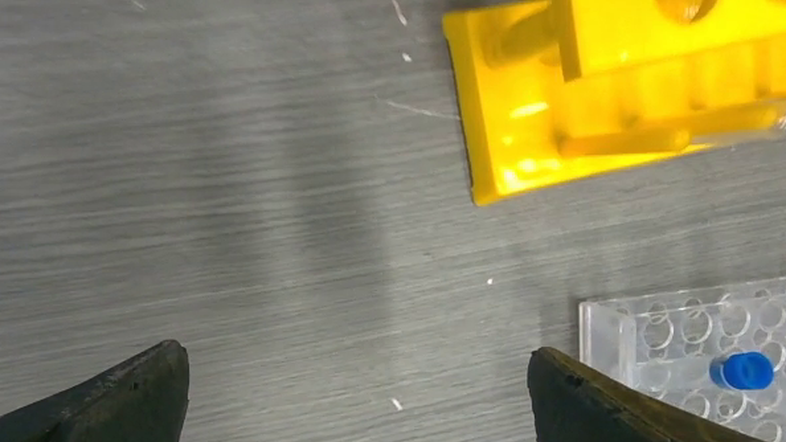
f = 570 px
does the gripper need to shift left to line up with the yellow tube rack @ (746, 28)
no
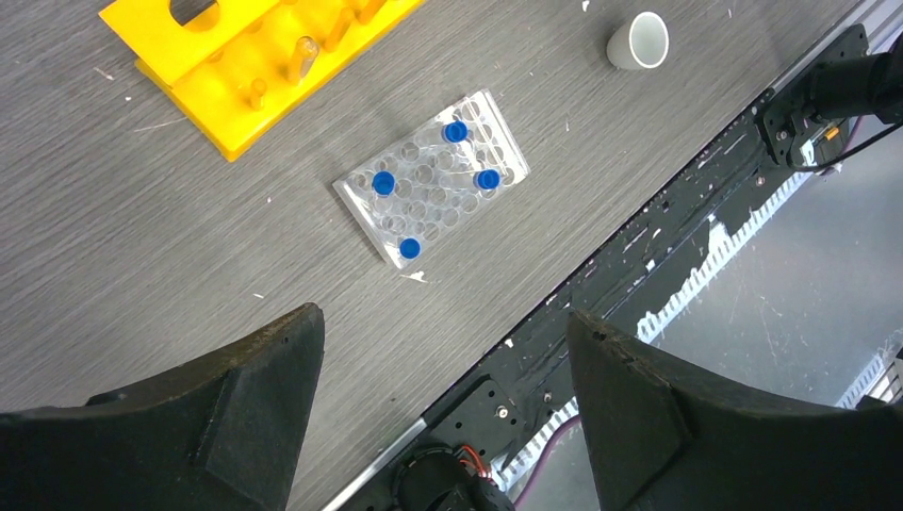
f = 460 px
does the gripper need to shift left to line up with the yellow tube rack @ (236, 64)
yes
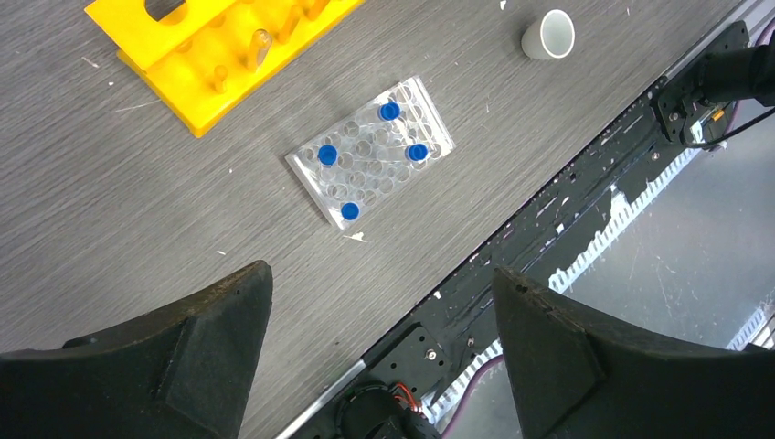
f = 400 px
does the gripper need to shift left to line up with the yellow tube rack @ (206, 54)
yes
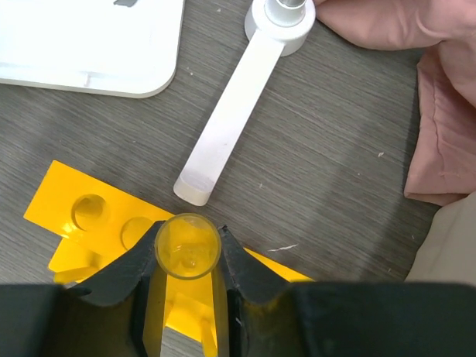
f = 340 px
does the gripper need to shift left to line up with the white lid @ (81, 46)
yes
